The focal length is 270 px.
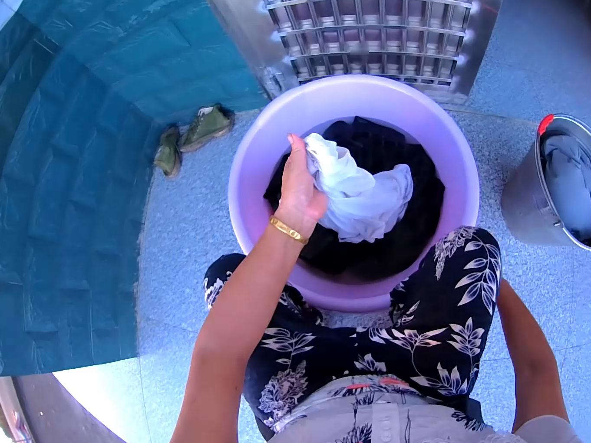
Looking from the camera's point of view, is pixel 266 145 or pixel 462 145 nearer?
pixel 462 145

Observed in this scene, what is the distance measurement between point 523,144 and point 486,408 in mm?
841

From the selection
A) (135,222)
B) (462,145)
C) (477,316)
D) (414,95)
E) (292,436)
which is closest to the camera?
(292,436)

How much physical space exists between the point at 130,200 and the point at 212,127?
0.392 m

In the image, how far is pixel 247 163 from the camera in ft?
2.060

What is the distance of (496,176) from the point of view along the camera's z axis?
628 millimetres

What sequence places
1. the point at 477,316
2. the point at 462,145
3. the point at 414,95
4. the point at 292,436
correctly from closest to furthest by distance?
the point at 292,436
the point at 477,316
the point at 462,145
the point at 414,95

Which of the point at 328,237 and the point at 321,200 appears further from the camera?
the point at 328,237

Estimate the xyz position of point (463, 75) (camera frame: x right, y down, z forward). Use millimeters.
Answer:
(460, -424, 557)

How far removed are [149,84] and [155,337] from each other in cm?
86.7

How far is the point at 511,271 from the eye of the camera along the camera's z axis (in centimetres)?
56.0

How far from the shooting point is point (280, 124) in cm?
65.0

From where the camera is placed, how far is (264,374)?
13.54 inches

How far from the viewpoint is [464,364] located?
0.273m

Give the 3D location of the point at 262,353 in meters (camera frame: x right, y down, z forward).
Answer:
(-0.051, 0.190, 0.349)

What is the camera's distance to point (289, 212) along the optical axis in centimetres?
33.1

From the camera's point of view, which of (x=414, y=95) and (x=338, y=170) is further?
(x=414, y=95)

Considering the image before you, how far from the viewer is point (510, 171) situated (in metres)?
0.605

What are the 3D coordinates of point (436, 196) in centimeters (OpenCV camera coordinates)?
(35.5, -6.7, 60.4)

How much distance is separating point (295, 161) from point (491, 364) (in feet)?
2.445

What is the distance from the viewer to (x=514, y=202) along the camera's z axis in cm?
54.8

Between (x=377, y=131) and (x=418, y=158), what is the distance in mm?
139

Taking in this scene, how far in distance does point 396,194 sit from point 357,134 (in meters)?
0.224
